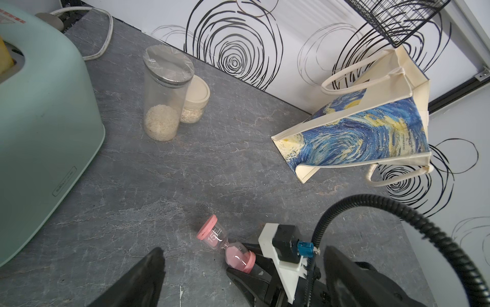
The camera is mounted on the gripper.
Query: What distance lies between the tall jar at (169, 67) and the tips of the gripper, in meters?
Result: 0.248 m.
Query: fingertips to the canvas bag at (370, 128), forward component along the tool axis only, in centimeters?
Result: 29.5 cm.
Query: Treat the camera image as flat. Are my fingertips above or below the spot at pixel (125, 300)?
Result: Above.
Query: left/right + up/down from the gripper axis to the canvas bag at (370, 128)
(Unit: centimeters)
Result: Right 27.7 cm; down 3.2 cm.
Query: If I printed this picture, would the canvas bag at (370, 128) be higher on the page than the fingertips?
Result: Yes.
